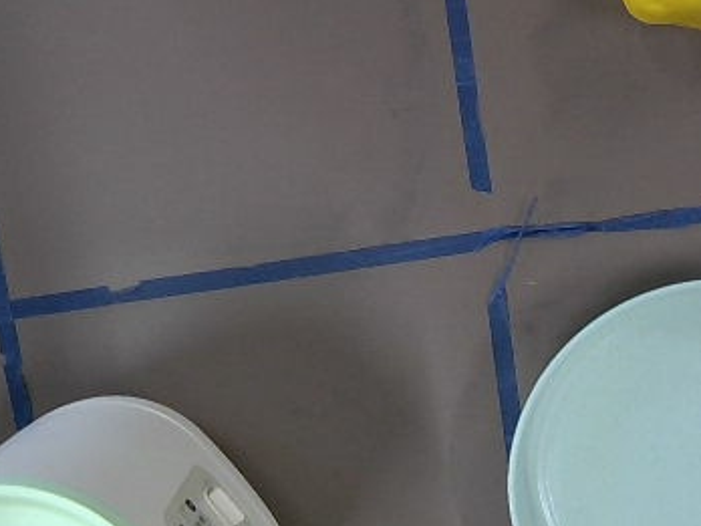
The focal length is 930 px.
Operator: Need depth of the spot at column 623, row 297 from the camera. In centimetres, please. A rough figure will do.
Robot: 46 centimetres
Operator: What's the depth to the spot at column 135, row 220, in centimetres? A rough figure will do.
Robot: 47 centimetres
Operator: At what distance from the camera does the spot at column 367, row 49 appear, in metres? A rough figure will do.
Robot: 0.45 metres
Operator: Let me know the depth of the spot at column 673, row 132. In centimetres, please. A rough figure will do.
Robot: 44 centimetres
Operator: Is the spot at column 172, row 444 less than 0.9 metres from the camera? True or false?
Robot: True
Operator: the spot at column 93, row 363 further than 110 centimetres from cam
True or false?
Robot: False
